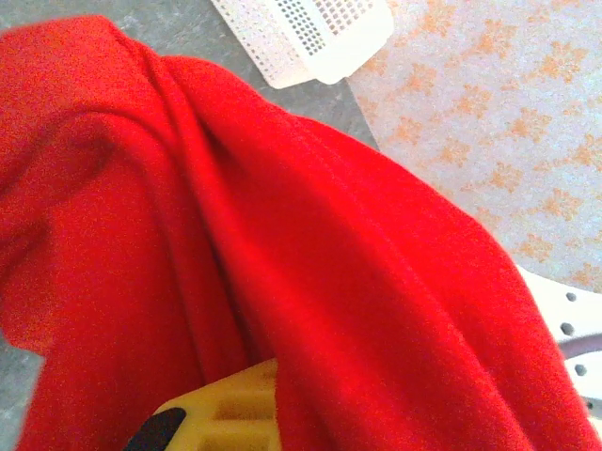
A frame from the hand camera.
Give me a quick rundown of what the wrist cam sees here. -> A big piece of bright red fabric fills most of the view, with a yellow ribbed gripper finger poking in at the bottom. Behind it are a white perforated plastic basket at the top and part of a white object with round holes at the right edge. The background is a plain grey surface next to a pale one with an orange floral pattern.
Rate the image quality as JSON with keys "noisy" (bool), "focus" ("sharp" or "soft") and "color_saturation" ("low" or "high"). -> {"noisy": true, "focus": "soft", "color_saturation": "high"}
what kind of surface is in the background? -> It's part plain mottled grey and part pale with an orange floral print.
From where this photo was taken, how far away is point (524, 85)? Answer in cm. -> 55.1 centimeters
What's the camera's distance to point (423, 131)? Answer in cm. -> 67.5 centimeters
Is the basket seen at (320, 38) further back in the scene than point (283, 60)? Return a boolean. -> true
